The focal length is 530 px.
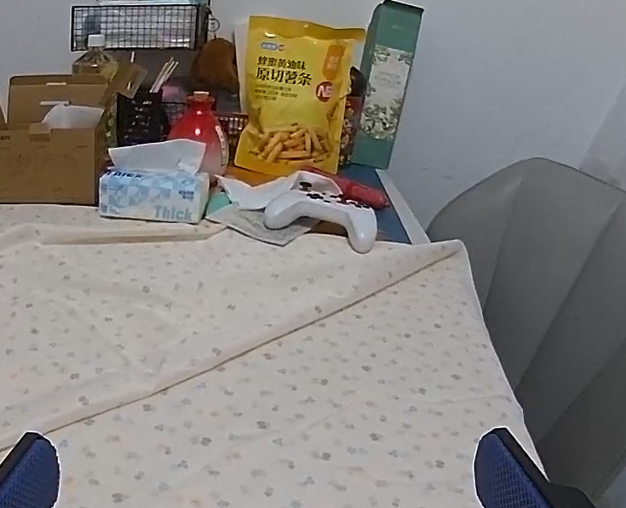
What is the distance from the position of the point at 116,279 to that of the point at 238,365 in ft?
0.597

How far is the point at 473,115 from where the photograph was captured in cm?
112.8

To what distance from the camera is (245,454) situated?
1.162 feet

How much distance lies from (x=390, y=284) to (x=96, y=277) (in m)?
0.335

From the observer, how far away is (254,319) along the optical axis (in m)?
0.499

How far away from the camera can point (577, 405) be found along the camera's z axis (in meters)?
0.649

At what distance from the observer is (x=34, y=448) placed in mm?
93

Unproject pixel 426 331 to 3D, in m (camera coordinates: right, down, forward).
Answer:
(0.121, 0.081, 0.546)

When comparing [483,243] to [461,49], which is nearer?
[483,243]

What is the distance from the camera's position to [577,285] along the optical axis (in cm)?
71.4

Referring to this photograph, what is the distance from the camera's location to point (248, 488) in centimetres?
32.7

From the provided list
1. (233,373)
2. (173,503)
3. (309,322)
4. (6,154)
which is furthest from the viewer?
(6,154)

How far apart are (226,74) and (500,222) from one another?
602mm

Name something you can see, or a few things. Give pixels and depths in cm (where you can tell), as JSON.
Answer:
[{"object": "tissue box", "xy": [153, 188], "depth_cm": 65.2}, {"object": "flowered cloth", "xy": [178, 409], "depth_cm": 38.4}, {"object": "wire basket", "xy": [137, 26]}, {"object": "yellow snack bag", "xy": [294, 107], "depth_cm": 89.6}, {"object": "white game controller", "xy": [324, 214], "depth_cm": 71.2}, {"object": "cardboard box", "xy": [47, 139], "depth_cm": 64.4}]

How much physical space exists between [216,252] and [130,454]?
1.078 feet

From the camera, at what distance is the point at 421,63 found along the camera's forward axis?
1078 millimetres

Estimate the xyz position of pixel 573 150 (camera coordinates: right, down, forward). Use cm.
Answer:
(64.8, -26.3, 116.9)

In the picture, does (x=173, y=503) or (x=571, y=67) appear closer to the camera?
(x=173, y=503)
